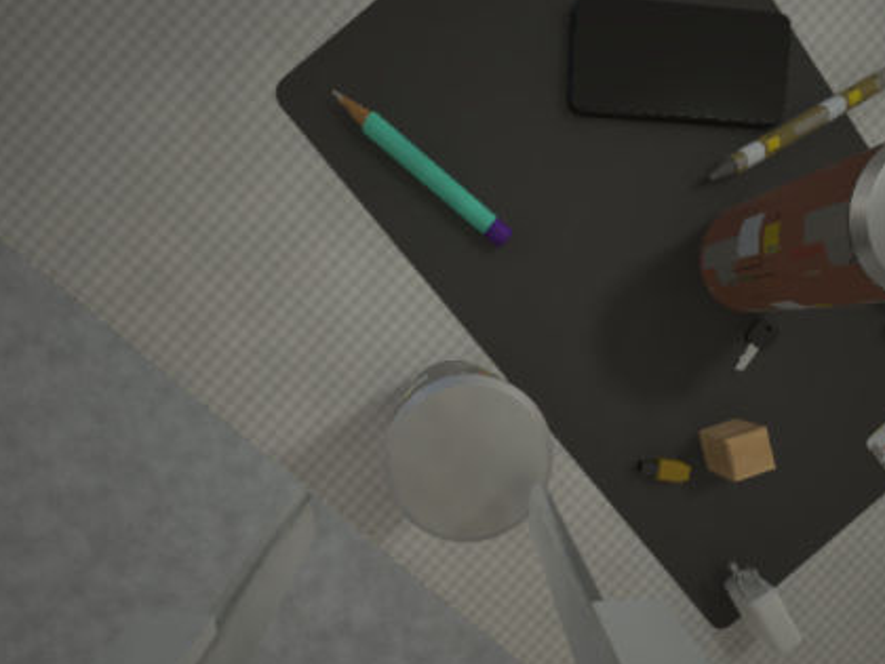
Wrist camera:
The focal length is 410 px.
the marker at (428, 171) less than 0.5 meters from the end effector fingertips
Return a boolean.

true

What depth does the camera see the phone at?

0.27 meters

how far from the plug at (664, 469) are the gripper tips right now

0.20 meters

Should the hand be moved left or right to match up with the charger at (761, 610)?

right

